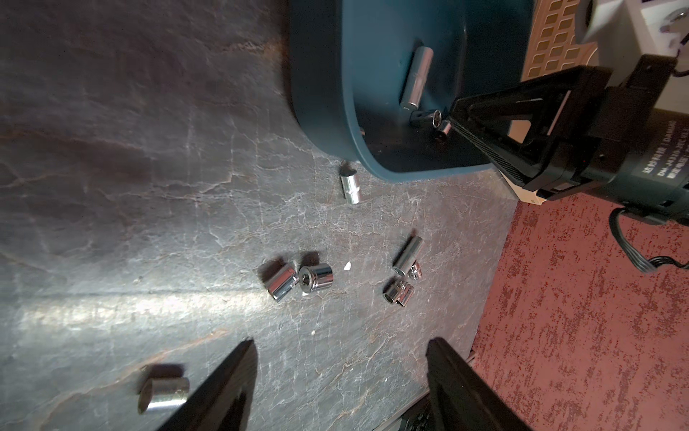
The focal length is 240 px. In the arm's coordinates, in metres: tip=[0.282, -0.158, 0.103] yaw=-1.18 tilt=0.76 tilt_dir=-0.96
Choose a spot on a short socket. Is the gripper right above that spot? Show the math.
Short socket: pixel (281, 283)
Going straight down, the gripper lands at: (245, 261)
Offset right in the picture ≈ 0.017 m
Offset up in the picture ≈ -0.016 m
Picture right, in the arm's axes = (cos(yaw), sin(yaw)) = (cos(-1.18), sin(-1.18)) = (0.381, -0.925)
Picture up, in the arm's axes = (-sin(yaw), cos(yaw)) = (0.925, 0.381)
Move = offset right * picture right + offset up * picture up = 0.017 * (0.381, -0.925) + (-0.016) * (0.925, 0.381) = (-0.008, -0.022) m
New position = tip + move = (0.282, -0.158) + (-0.008, -0.022) = (0.274, -0.180) m
Distance to move = sqrt((-0.008)^2 + (-0.022)^2) = 0.023 m
Lined up (within 0.02 m)? 0.023 >= 0.02, so no
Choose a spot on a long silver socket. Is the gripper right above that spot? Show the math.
Long silver socket: pixel (417, 75)
Going straight down, the gripper lands at: (245, 261)
Offset right in the picture ≈ 0.160 m
Offset up in the picture ≈ 0.120 m
Picture right, in the arm's axes = (cos(yaw), sin(yaw)) = (cos(-1.18), sin(-1.18)) = (0.381, -0.925)
Picture up, in the arm's axes = (-sin(yaw), cos(yaw)) = (0.925, 0.381)
Move = offset right * picture right + offset up * picture up = 0.160 * (0.381, -0.925) + 0.120 * (0.925, 0.381) = (0.172, -0.102) m
New position = tip + move = (0.282, -0.158) + (0.172, -0.102) = (0.454, -0.260) m
Distance to move = sqrt(0.172^2 + (-0.102)^2) = 0.200 m
Lined up (within 0.02 m)? 0.200 >= 0.02, so no
